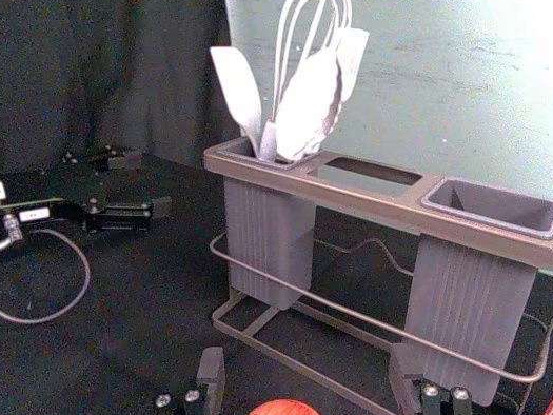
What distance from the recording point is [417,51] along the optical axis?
2.346 ft

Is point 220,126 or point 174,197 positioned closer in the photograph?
point 174,197

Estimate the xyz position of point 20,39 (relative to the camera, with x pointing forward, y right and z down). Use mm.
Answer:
(685, -426, -280)

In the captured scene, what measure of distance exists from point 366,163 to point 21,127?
0.691 meters

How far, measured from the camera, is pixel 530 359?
0.342m

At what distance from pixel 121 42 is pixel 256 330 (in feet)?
2.247

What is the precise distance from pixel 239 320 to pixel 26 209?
0.665ft

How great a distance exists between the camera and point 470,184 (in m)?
0.246

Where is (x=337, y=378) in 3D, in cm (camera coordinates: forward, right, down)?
(32.1, 4.7, 13.3)

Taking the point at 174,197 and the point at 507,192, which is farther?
the point at 174,197

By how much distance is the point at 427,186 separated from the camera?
0.243m

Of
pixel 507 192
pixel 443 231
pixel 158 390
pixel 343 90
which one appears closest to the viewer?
pixel 443 231

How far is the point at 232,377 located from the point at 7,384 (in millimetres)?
169

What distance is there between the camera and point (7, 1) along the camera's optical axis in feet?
2.156

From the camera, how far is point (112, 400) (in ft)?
0.986

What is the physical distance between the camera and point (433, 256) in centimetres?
23.0

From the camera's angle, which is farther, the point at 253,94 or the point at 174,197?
the point at 174,197

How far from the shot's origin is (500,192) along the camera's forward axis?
237 mm

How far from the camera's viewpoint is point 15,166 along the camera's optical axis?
2.449ft

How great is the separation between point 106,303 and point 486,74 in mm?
648

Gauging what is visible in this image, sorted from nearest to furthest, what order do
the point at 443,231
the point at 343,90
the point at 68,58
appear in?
the point at 443,231
the point at 343,90
the point at 68,58

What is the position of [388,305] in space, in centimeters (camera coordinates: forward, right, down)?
(40.3, 10.9, 9.6)
